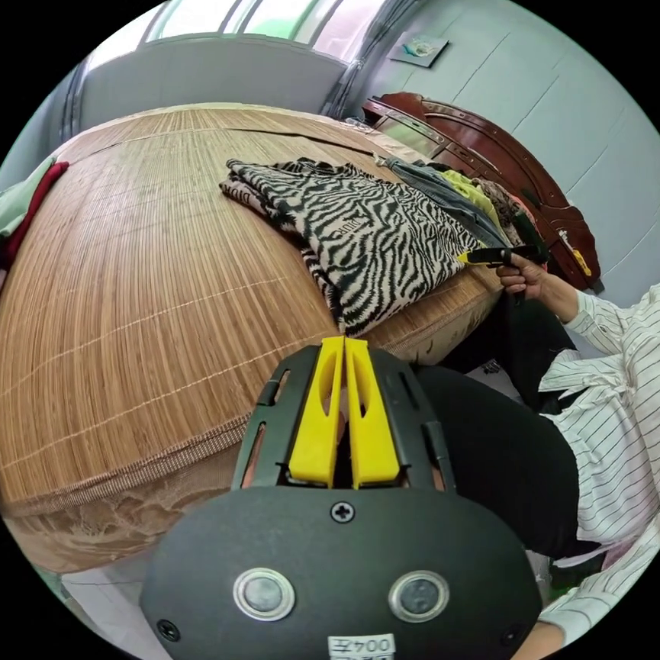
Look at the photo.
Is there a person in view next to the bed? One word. Yes
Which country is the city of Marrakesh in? Morocco
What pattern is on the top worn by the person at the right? It's white with thin dark stripes.
Which is farther out, the point at (233, 226) or the point at (477, 200)? Farther: the point at (477, 200)
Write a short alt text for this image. Fisheye view from a gripper with yellow fingertips, facing folded clothes on a bed as a person sits alongside.
What's the depth of the black-and-cream zebra-striped shirt located at (370, 239) in this frame? Somewhere near 31.0 centimetres.
In this picture, how far from the camera is the point at (190, 441)? I'd estimate 12.4 centimetres.
